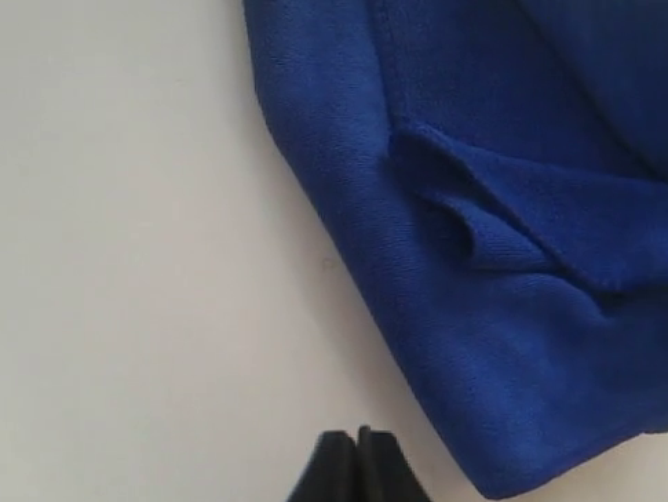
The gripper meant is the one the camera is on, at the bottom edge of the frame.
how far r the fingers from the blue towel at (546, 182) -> 7.9 in
